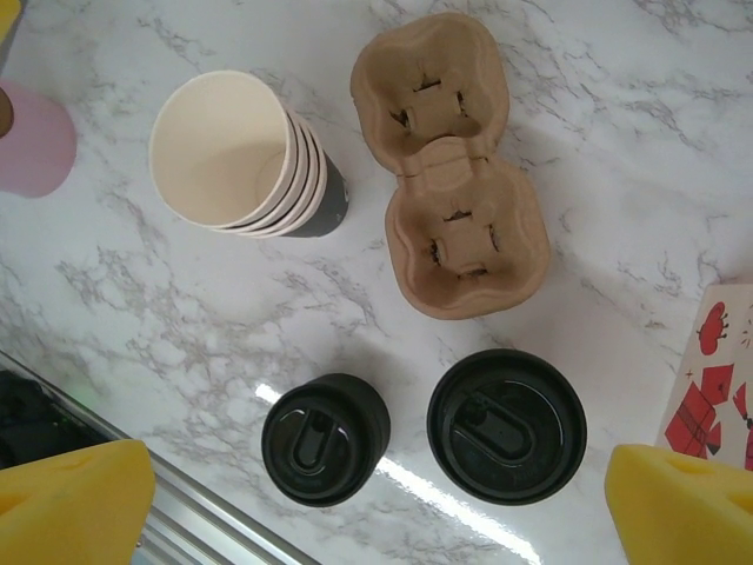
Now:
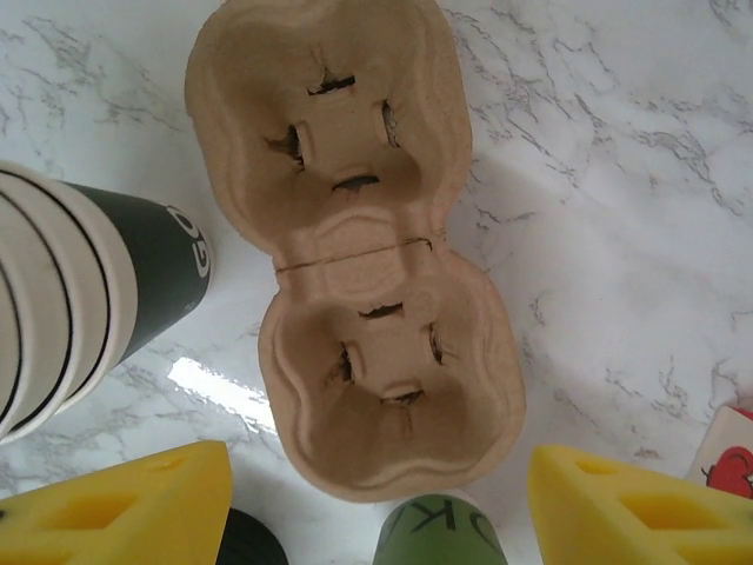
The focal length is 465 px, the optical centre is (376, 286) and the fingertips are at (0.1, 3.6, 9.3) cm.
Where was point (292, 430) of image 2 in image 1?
[404, 271]
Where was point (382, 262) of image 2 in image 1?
[459, 165]
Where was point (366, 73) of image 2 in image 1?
[447, 76]
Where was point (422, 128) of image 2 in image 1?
[480, 95]
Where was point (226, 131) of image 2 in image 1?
[371, 102]
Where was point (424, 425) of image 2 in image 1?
[486, 280]
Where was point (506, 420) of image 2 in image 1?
[537, 260]
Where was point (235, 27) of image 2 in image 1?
[379, 49]
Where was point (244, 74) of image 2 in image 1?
[379, 77]
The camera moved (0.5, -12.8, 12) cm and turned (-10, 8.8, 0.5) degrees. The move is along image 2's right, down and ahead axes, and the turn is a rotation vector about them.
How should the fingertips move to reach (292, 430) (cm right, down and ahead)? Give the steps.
In image 1: (404, 271)
Lens distortion: small
Without the rotation = (404, 271) rotated by (10, -8.8, -0.5) degrees = (332, 188)
Shift in y = 188 - 430 = -242 px
Pixels from centre = 188 - 286 = -98 px
Depth = (focal length · move down - pixels from centre · move ahead) / shift = (465 · (-12.8) - (-98) · 12) / (-242) = (-5952 - (-1176)) / (-242) = -4776 / (-242) = 19.7 cm
Right of the camera = (x - centre x) · depth / focal length = (292 - 376) · 19.7 / 465 = -3.6 cm
Down from the camera = (y - centre y) · depth / focal length = (430 - 286) · 19.7 / 465 = 6.1 cm
Offset = (right, down, depth) - fingertips = (-3.6, 6.1, 19.7) - (0.1, 3.6, 9.3) = (-3.7, 2.5, 10.4) cm
Between the fingers? no
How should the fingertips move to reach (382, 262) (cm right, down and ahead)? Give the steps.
In image 1: (459, 165)
Lens distortion: small
Without the rotation = (459, 165) rotated by (10, -8.8, -0.5) degrees = (388, 75)
Shift in y = 75 - 262 = -187 px
Pixels from centre = 75 - 286 = -211 px
Depth = (focal length · move down - pixels from centre · move ahead) / shift = (465 · (-12.8) - (-211) · 12) / (-187) = (-5952 - (-2532)) / (-187) = -3420 / (-187) = 18.3 cm
Right of the camera = (x - centre x) · depth / focal length = (382 - 376) · 18.3 / 465 = 0.2 cm
Down from the camera = (y - centre y) · depth / focal length = (262 - 286) · 18.3 / 465 = -0.9 cm
Offset = (right, down, depth) - fingertips = (0.2, -0.9, 18.3) - (0.1, 3.6, 9.3) = (0.1, -4.5, 9.0) cm
Between the fingers? no
